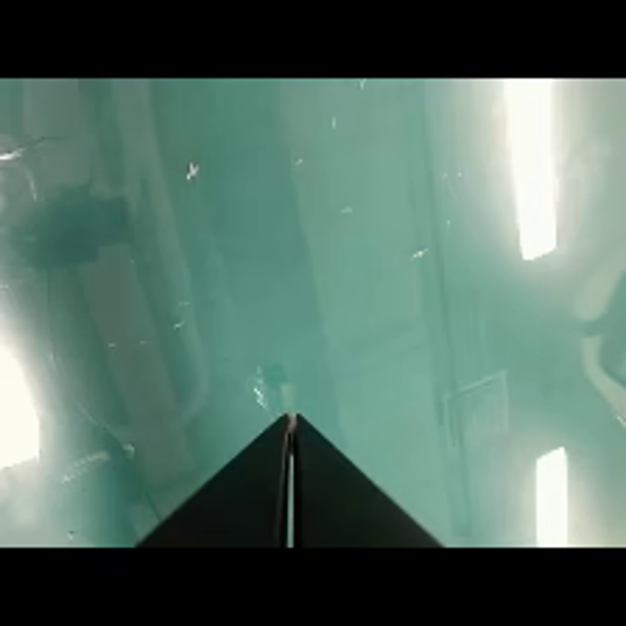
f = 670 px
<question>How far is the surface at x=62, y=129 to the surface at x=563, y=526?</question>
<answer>Around 41.9cm.</answer>
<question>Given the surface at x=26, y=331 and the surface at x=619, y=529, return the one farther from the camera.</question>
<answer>My answer is the surface at x=619, y=529.</answer>
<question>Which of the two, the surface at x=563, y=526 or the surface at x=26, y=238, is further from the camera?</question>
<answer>The surface at x=563, y=526, by depth.</answer>
